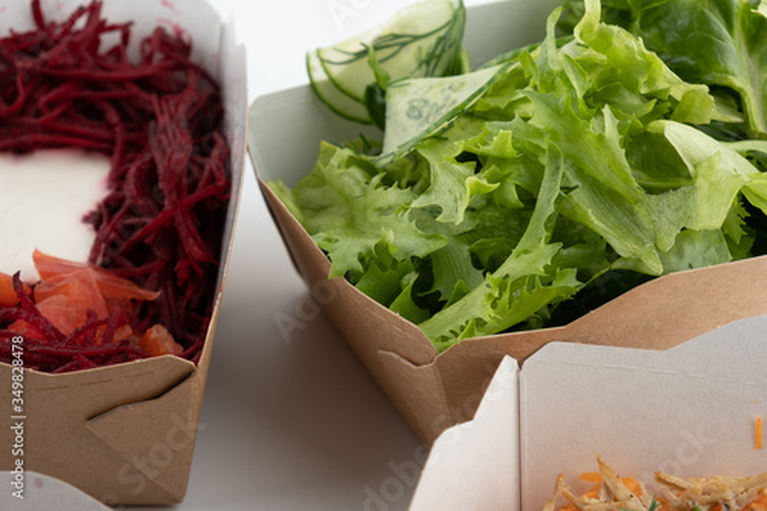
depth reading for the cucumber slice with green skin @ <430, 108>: 0.493m
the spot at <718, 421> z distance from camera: 0.451m
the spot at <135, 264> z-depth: 0.506m
